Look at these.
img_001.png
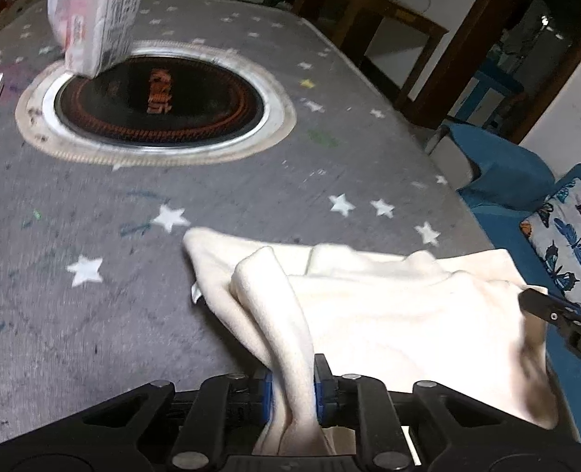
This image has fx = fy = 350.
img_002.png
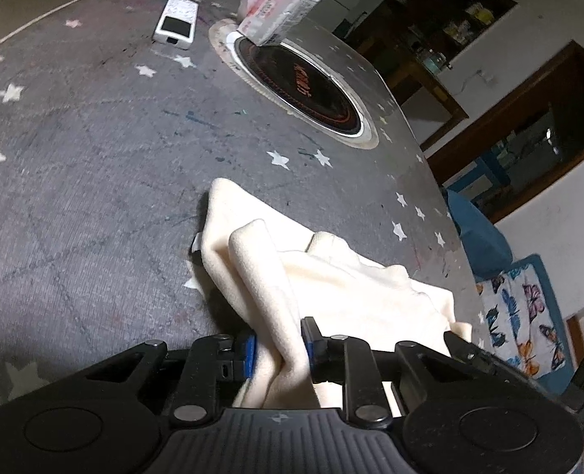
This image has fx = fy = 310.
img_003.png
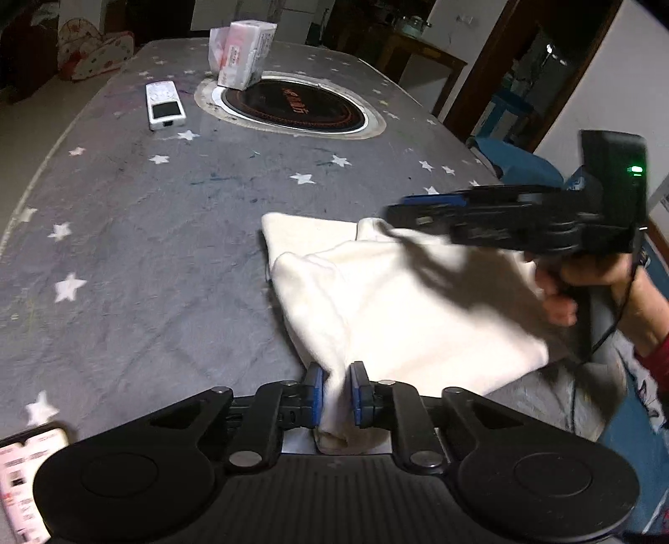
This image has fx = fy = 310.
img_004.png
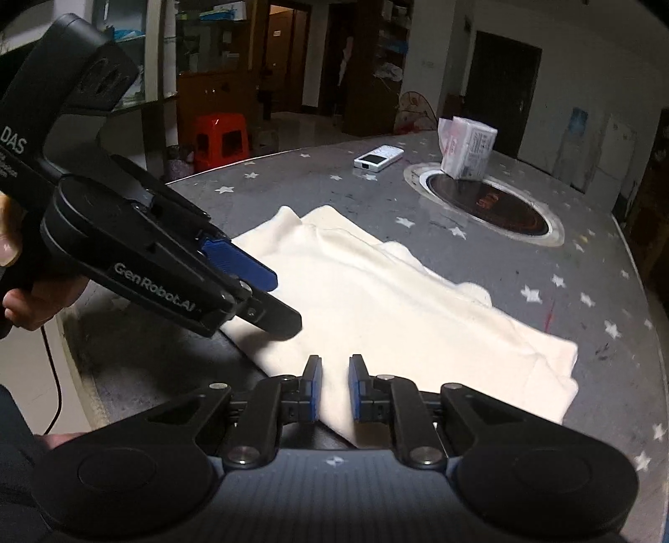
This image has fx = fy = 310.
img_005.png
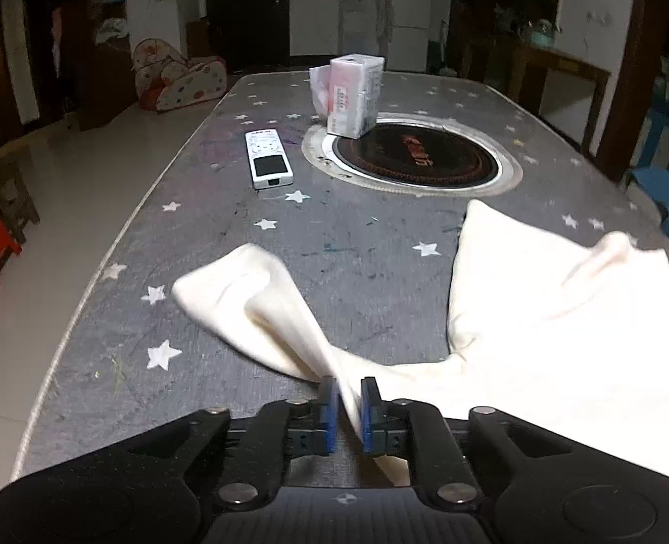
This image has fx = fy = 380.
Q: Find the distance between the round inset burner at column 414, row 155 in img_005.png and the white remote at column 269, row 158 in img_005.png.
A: 19.9 centimeters.
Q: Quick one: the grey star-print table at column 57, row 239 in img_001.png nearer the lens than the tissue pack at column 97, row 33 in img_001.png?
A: Yes.
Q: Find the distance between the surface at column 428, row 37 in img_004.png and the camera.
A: 294.8 centimeters.
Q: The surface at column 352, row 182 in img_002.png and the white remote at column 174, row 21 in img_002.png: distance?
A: 29.0 centimeters.
